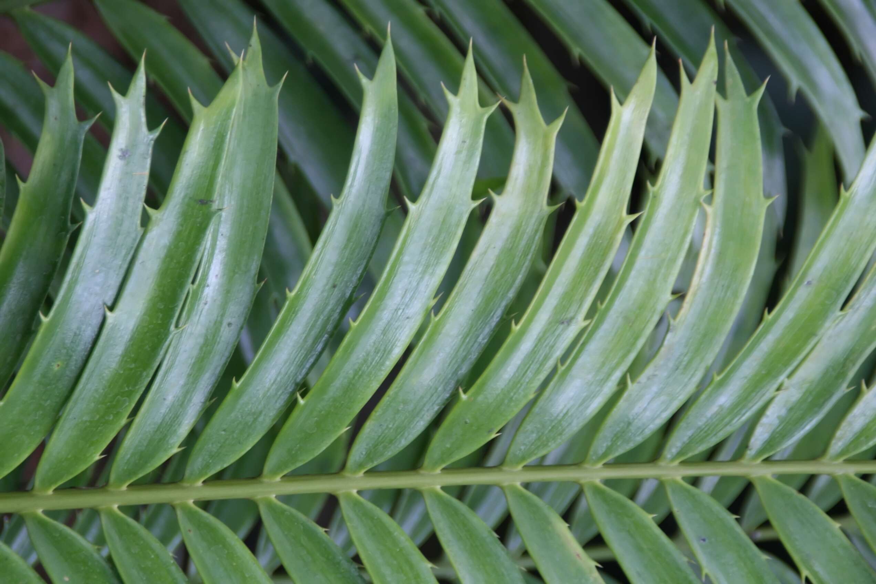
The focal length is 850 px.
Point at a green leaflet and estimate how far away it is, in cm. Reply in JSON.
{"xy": [215, 281], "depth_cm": 25.5}
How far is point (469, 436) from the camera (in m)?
0.269
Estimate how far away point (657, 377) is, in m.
0.272
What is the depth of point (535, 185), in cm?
25.8
